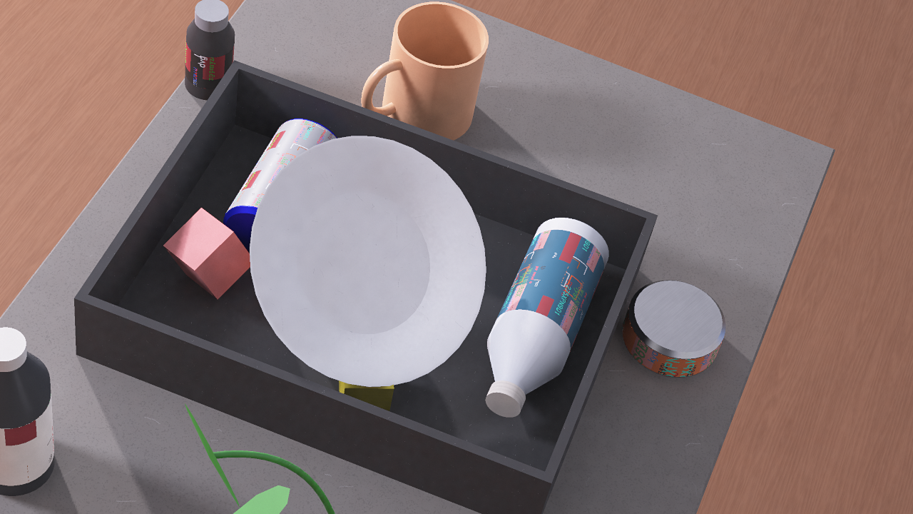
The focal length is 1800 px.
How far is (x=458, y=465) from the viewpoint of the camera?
1390 mm

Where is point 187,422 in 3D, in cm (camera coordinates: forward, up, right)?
(144.2, -13.2, -21.5)

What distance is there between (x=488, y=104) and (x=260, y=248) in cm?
38.0

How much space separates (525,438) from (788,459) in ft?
3.727

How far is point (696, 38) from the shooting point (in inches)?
120.43

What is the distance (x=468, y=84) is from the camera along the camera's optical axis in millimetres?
1629

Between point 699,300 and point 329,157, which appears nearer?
point 329,157

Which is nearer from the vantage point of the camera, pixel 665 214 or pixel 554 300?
pixel 554 300

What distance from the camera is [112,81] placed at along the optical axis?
9.198 ft

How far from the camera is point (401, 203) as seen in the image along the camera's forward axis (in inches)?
58.47

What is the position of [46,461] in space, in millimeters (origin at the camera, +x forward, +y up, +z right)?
(1369, -156, -312)

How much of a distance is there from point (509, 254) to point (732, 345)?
0.212 m

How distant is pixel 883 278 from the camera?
276.9 centimetres

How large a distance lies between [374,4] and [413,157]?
1.144 feet

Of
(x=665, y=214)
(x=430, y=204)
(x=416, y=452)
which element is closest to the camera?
(x=416, y=452)

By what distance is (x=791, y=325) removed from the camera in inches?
105.60

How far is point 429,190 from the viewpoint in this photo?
1488 mm
